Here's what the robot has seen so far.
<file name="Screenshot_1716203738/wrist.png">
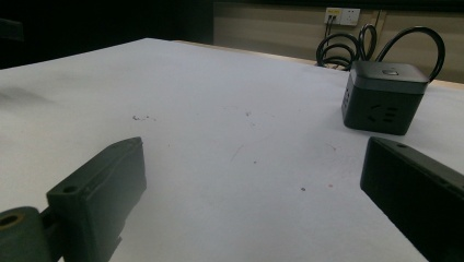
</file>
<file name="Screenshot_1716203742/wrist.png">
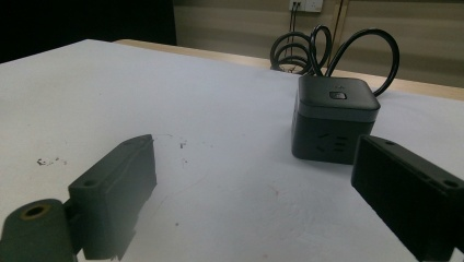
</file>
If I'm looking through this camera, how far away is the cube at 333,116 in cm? 18.2
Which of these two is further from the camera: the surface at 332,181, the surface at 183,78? surface at 183,78
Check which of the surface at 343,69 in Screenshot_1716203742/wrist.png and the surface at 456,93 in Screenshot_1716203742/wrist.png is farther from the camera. surface at 343,69 in Screenshot_1716203742/wrist.png
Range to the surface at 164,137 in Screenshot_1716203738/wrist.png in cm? 24.2
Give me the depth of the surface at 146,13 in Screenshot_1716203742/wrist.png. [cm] 110.6
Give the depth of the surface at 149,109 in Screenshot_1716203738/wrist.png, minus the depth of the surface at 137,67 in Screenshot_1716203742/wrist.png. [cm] -12.1
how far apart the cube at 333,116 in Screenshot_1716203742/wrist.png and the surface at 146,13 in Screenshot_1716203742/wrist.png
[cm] 117.1
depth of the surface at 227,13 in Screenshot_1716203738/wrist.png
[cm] 159.0
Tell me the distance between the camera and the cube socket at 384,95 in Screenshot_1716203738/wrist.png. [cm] 22.1
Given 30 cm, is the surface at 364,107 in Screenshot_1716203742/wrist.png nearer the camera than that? Yes.
